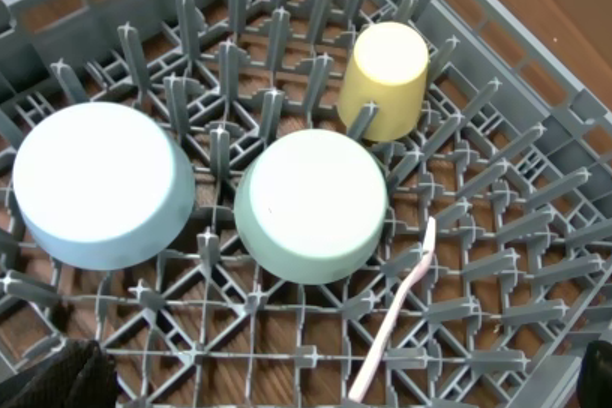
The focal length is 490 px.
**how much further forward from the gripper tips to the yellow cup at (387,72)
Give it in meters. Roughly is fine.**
about 0.30 m

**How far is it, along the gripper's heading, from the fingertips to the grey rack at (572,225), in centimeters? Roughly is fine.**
about 34 cm

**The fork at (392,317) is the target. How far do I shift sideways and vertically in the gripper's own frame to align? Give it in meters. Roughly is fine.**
right: 0.03 m / down: 0.18 m

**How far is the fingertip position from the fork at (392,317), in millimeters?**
about 293 mm

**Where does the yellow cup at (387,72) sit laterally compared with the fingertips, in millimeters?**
right: 29 mm

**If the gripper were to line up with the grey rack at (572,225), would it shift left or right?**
right

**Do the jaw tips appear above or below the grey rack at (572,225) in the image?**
below

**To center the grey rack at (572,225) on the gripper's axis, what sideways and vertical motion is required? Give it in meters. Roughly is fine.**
right: 0.22 m / down: 0.16 m

